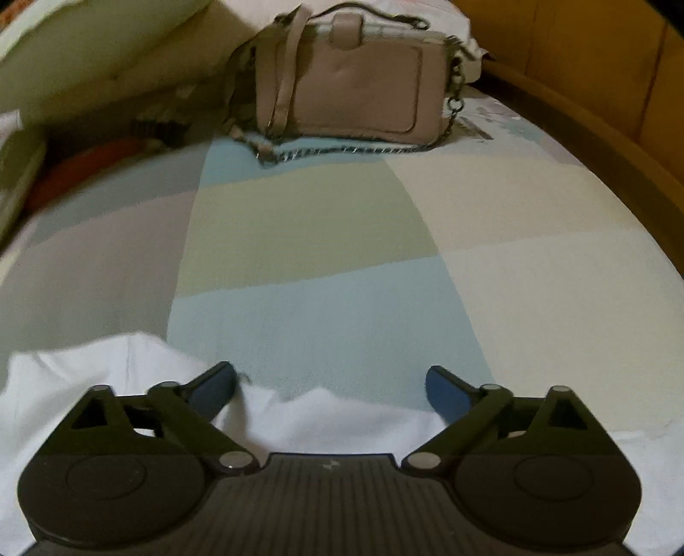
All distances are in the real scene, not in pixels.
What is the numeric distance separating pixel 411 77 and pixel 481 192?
0.439ft

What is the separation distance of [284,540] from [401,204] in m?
0.229

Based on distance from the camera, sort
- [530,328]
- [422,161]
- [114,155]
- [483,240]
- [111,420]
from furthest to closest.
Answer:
1. [114,155]
2. [422,161]
3. [483,240]
4. [530,328]
5. [111,420]

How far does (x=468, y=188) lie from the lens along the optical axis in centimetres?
24.8

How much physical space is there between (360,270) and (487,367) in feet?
0.303

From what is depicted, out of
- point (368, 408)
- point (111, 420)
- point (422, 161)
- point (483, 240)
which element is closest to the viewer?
point (111, 420)

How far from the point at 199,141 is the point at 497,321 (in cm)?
35.1

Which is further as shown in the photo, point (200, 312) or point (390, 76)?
point (390, 76)

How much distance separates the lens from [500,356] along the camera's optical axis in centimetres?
15.1

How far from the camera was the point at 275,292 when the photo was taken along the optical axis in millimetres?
183

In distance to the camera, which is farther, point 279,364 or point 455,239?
point 455,239

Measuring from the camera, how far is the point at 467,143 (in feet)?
1.003

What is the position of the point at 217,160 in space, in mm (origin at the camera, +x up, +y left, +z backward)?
(134, 114, -288)

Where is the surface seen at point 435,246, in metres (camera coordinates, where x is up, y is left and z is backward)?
(0.031, -0.069, -0.203)

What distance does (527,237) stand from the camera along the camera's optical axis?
0.209 metres

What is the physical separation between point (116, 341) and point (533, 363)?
234 millimetres

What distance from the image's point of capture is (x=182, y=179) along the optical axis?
0.879ft

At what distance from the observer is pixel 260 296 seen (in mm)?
181

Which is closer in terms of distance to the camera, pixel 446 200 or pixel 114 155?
pixel 446 200

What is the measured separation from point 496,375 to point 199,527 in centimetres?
15.1

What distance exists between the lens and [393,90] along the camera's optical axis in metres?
0.265

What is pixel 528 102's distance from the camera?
38.6 cm

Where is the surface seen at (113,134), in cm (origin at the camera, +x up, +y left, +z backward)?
(23.8, 32.8, -35.3)
